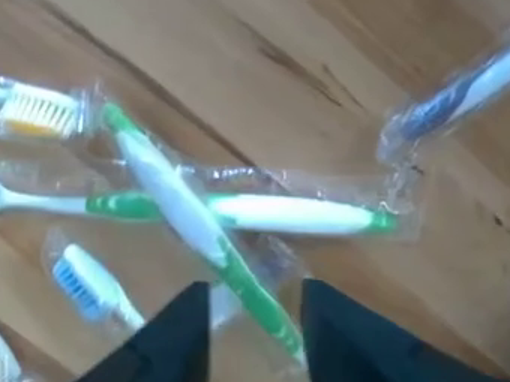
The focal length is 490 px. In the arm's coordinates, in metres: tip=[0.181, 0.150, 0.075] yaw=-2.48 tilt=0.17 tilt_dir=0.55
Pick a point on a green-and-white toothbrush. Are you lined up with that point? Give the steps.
Green-and-white toothbrush: at (207, 237)
Where the gripper would land: (280, 195)
Gap right in the picture: about -0.025 m
Gap up in the picture: about -0.015 m
Picture right, in the arm's axes = (cos(yaw), sin(yaw)) = (cos(-2.48), sin(-2.48)) = (-0.789, -0.614)
Picture up, in the arm's axes = (-sin(yaw), cos(yaw)) = (0.614, -0.789)
Move = gap right * picture right + gap up * picture up = -0.025 * (-0.789, -0.614) + (-0.015) * (0.614, -0.789) = (0.011, 0.027) m
Target = tip + move = (0.181, 0.150) + (0.011, 0.027) = (0.192, 0.177) m
Distance to move = sqrt(0.011^2 + 0.027^2) = 0.029 m
Lined up (within 0.02 m)? 0.029 >= 0.02, so no
